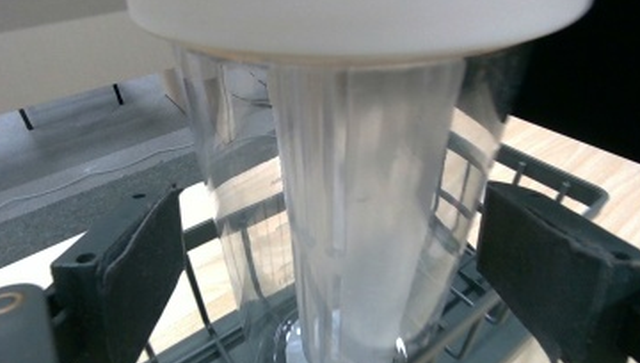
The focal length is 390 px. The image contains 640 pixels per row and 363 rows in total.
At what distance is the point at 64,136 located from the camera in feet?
5.25

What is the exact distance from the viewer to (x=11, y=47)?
1054 mm

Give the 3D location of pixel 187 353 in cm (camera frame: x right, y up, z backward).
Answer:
(-7.7, -9.9, -22.0)

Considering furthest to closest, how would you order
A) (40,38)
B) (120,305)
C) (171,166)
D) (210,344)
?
(171,166) → (40,38) → (210,344) → (120,305)

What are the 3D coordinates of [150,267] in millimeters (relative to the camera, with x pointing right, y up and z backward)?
(-37, -19, -81)

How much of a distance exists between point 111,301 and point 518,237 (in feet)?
0.27

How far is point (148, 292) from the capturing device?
8.1 cm

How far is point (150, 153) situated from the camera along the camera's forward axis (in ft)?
4.96

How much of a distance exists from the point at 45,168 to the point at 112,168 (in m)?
0.27

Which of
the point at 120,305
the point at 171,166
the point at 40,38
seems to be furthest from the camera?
the point at 171,166

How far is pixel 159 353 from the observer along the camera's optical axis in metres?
0.23

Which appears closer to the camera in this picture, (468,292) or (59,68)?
(468,292)

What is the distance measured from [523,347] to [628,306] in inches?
7.98

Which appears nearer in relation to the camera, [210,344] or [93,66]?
[210,344]

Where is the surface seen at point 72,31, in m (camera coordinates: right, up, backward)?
(-0.755, 0.457, -1.122)

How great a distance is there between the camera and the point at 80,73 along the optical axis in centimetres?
120.1

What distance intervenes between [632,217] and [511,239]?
0.30 meters

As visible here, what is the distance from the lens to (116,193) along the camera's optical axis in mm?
1330

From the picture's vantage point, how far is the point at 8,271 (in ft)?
0.93

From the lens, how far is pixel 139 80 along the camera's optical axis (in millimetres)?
2019

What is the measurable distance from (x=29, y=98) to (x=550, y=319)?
4.796ft

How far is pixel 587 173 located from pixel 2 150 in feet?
6.38

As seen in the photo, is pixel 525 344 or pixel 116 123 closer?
pixel 525 344
